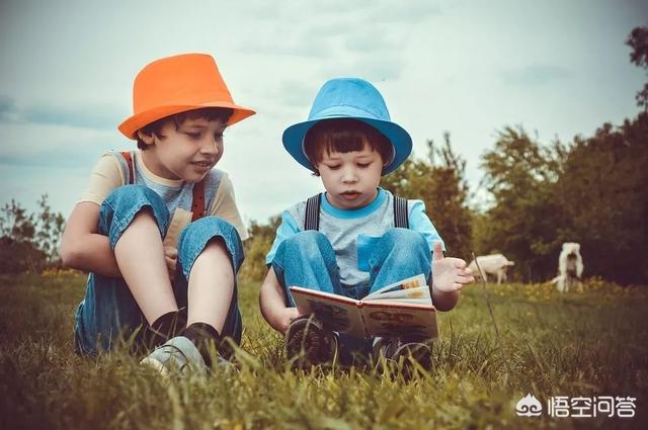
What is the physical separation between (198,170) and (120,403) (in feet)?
4.06

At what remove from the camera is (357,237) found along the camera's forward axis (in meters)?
2.73

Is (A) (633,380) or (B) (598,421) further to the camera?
(A) (633,380)

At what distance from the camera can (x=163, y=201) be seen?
8.06 feet

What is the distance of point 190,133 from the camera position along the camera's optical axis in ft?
8.51

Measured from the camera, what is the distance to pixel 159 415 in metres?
1.49

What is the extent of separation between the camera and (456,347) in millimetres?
2906

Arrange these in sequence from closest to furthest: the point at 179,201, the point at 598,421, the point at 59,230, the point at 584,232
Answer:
the point at 598,421, the point at 179,201, the point at 59,230, the point at 584,232

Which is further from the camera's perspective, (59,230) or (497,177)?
(497,177)

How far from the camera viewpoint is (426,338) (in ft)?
7.53

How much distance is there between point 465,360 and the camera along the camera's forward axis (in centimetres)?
251

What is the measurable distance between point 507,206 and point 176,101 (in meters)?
16.9

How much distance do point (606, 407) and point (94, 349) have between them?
1804mm

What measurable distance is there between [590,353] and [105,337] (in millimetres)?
2125

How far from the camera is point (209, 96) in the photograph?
2.62 meters

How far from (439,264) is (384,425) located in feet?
3.55

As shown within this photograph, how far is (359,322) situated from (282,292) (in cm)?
59

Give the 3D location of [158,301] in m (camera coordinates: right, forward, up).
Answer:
(-0.57, 2.22, -0.30)

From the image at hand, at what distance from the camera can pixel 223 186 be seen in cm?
282

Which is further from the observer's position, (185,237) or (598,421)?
(185,237)

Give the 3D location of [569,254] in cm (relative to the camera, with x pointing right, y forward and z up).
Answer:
(571, 1491, -92)

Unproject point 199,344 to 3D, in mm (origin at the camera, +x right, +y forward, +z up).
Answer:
(-383, 1979, -400)

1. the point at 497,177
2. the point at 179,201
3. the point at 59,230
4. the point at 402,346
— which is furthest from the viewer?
the point at 497,177
